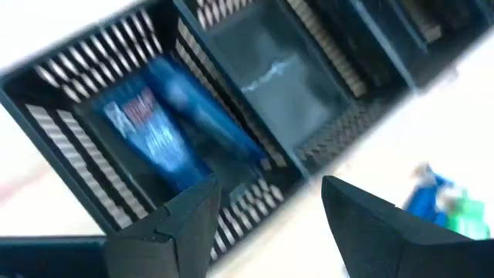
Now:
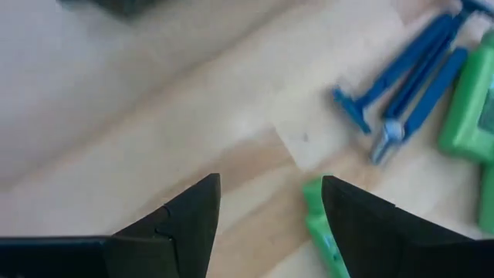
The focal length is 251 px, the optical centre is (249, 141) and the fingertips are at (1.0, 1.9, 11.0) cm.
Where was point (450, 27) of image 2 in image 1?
[428, 199]
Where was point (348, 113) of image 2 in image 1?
out of view
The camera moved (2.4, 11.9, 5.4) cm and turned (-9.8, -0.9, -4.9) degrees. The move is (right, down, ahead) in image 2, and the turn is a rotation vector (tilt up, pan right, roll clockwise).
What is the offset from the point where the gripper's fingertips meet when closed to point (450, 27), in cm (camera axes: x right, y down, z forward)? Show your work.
Same point in image 1: (428, 199)
Lens distortion: small
Corrected for the turn = (428, 199) rotated by (9.8, 0.9, 4.9) degrees = (425, 170)
Parallax in y = 170 - 27 = 143 px
Pixels from centre = 170 - 141 = 29 px
Depth = (focal length * move down - pixels from centre * move ahead) / parallax = (251 * 11.9 - 29 * 5.4) / 143 = (2986.9 - 156.6) / 143 = 2830.3 / 143 = 19.8 cm
Right of the camera ≈ 16.1 cm
Down from the camera ≈ -9.1 cm
From the fingertips = (right, down, depth) - fingertips = (16.1, -9.1, 19.8) - (1.0, 1.9, 11.0) = (15.1, -11.0, 8.8) cm
Between the fingers? no
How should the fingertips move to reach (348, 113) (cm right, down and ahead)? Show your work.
Same point in image 1: out of view, so can't triangulate
Depth ≈ 17.4 cm
Right of the camera = (x - centre x) * depth / focal length = (348 - 249) * 17.4 / 251 = 6.9 cm
Down from the camera = (y - centre y) * depth / focal length = (113 - 141) * 17.4 / 251 = -1.9 cm
From the fingertips = (right, down, depth) - fingertips = (6.9, -1.9, 17.4) - (1.0, 1.9, 11.0) = (5.9, -3.8, 6.4) cm
Between the fingers? no
